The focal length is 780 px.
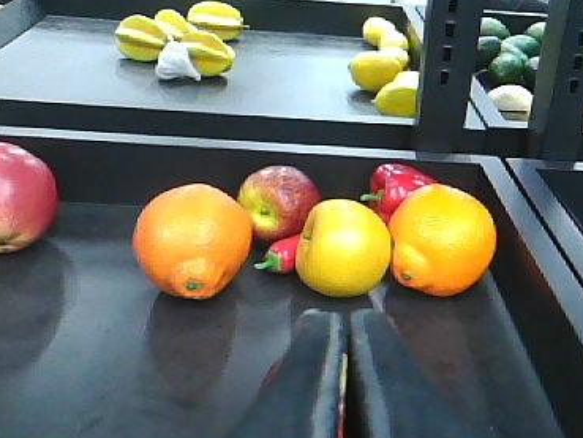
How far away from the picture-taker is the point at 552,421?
545 mm

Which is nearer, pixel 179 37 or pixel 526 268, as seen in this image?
pixel 526 268

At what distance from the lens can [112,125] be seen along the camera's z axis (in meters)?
0.904

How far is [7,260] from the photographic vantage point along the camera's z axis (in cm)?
71.9

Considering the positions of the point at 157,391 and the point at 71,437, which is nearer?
the point at 71,437

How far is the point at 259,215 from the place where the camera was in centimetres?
72.9

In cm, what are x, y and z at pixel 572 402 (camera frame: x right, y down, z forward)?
(18.8, 12.3, 52.3)

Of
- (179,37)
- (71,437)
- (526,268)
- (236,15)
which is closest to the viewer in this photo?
(71,437)

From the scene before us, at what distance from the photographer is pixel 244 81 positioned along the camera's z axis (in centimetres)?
125.6

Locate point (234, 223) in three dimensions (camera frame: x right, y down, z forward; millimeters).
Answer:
(-47, 4, 652)

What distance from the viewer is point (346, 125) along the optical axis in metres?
0.904

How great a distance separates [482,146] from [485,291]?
0.252 m

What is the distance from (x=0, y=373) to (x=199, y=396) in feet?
0.462

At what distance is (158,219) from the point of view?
25.16 inches

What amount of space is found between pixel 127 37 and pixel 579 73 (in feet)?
2.595

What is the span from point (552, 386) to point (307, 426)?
1.705 feet

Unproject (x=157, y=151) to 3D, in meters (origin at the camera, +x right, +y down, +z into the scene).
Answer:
(-0.137, -0.069, 0.804)

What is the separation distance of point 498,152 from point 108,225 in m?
0.449

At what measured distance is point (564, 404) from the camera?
534 mm

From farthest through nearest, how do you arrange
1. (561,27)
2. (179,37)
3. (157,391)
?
(179,37) > (561,27) > (157,391)

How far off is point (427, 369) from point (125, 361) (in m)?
0.224

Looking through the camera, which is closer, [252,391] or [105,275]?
[252,391]

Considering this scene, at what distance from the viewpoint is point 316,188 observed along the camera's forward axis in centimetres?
75.4
